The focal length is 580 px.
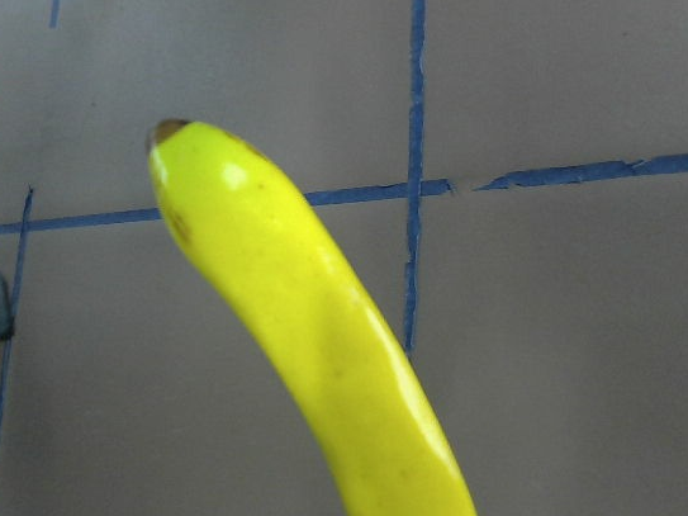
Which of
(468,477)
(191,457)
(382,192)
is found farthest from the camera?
(191,457)

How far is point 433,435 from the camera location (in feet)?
0.35

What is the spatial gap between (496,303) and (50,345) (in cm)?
38.1

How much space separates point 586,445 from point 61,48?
0.56 m

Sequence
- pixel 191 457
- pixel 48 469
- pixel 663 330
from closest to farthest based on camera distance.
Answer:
pixel 663 330 < pixel 191 457 < pixel 48 469

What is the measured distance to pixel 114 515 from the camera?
0.44 metres

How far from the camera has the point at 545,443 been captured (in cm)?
31.3

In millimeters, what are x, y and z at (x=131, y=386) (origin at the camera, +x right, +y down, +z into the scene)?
(-164, 99, 456)

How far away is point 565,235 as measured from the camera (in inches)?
12.87

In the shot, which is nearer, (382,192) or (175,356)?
(382,192)

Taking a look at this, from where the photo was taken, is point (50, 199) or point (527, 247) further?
point (50, 199)

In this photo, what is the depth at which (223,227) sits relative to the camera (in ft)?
0.35

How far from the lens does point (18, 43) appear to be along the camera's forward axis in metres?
0.60

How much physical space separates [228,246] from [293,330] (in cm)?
1.9

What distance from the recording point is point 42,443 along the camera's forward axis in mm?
489

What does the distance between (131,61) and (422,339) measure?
359mm

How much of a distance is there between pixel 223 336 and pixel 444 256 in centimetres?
17.2

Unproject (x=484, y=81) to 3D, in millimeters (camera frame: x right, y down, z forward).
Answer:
(88, -110, 365)

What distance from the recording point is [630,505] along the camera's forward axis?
28.9 centimetres

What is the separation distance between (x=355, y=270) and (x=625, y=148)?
0.18 meters

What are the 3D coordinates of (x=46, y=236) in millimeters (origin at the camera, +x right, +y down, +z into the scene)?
(-264, -19, 531)

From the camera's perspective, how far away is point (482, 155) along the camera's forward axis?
358mm
